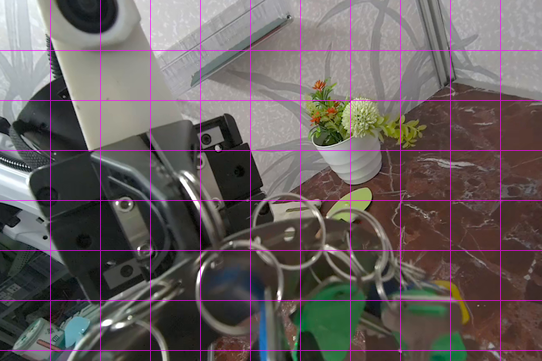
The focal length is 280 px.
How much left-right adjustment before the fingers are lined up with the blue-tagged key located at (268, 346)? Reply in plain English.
0.2 cm to the left or so.
